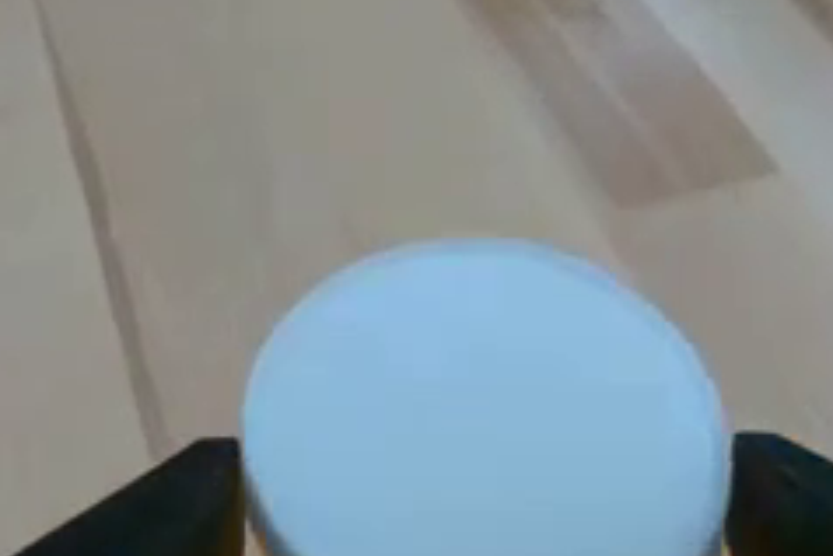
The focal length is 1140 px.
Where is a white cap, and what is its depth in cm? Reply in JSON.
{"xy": [481, 400], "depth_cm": 10.0}
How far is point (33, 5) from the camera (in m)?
0.248
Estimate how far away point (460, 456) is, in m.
0.096
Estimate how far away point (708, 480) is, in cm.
9.6
